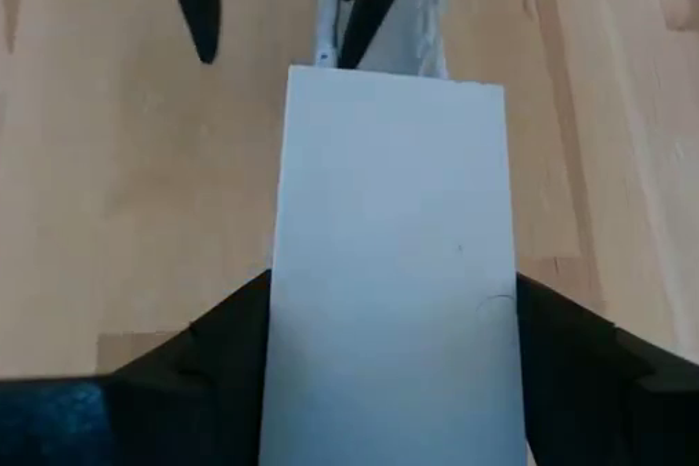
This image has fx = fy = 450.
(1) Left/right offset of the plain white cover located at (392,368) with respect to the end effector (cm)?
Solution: 0.4cm left.
